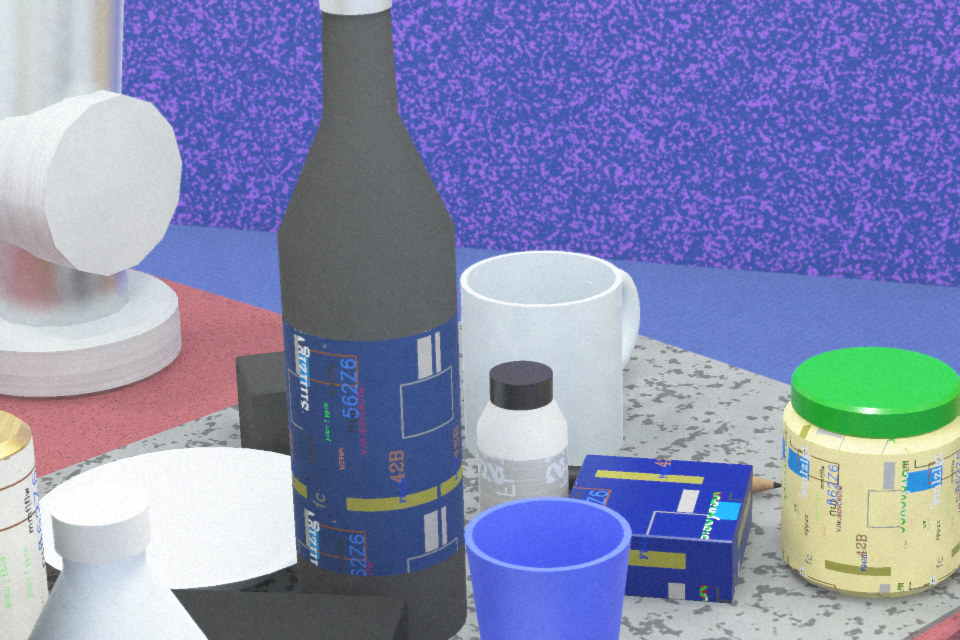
- please estimate depth for the box at (675,522)
- 111 centimetres
- please estimate depth for the jar at (872,472)
- 107 centimetres
- please estimate depth for the bottle at (521,437)
- 113 centimetres
- please estimate depth for the spot at pixel (428,615)
- 106 centimetres
